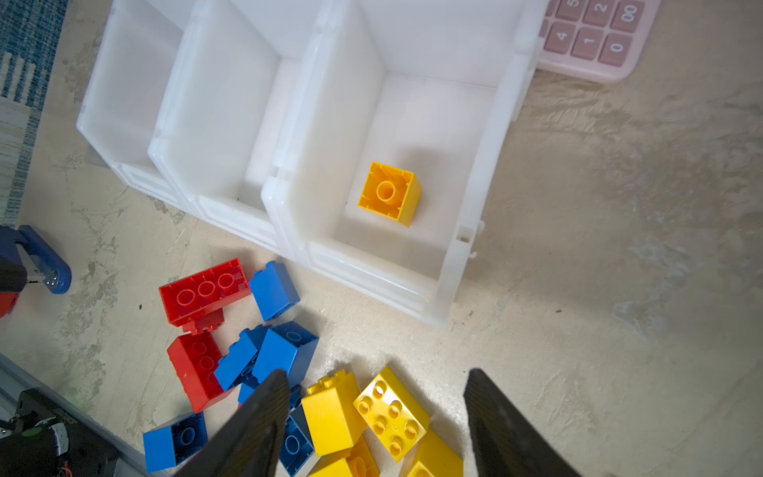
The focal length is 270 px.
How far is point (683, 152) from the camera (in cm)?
16.9
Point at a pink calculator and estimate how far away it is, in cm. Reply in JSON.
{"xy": [594, 33], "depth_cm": 17.5}
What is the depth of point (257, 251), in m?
0.269
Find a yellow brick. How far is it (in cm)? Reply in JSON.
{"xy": [396, 416], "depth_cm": 19.1}
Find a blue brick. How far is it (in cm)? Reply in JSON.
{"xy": [271, 285], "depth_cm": 24.1}
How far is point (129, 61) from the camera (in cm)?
24.4
